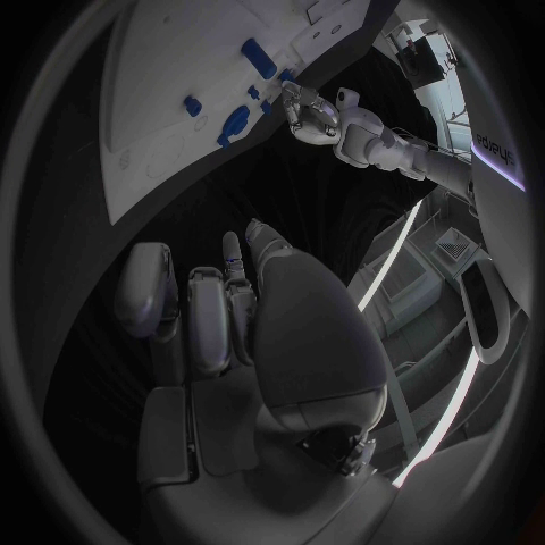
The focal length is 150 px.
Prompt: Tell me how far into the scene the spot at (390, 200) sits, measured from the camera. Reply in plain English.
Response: The spot at (390, 200) is at a depth of 98 cm.

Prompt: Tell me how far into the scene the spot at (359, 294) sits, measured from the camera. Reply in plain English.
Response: The spot at (359, 294) is at a depth of 204 cm.

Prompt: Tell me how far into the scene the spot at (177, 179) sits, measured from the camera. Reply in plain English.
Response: The spot at (177, 179) is at a depth of 25 cm.

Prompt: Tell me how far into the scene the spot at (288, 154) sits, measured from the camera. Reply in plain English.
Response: The spot at (288, 154) is at a depth of 74 cm.

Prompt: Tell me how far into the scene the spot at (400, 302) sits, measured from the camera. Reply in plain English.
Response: The spot at (400, 302) is at a depth of 167 cm.

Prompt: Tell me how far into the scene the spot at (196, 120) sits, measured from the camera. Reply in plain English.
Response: The spot at (196, 120) is at a depth of 15 cm.

